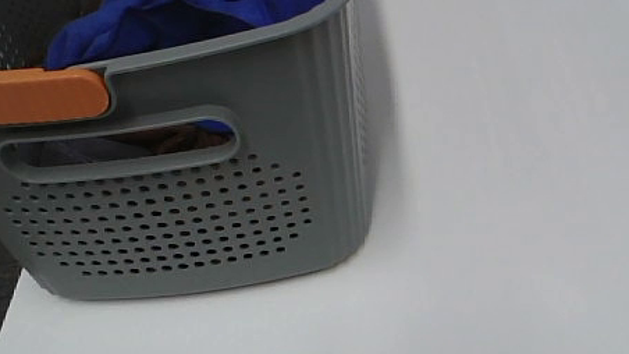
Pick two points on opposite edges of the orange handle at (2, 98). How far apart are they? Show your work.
Real size ≈ 2.5 cm
Opposite edges: (1, 70), (4, 125)
Size in the image = √((4 − 1)² + (125 − 70)²) = 55 px
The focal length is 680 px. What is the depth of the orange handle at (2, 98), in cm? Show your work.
Distance = focal length × real size / size in the image = 680 × 2.5 / 55 = 30.9 cm
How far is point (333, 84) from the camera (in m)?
0.345
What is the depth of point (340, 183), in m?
0.399
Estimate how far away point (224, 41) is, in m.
0.303
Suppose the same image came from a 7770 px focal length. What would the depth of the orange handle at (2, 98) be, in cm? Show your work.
Distance = focal length × real size / size in the image = 7770 × 2.5 / 55 = 353.2 cm
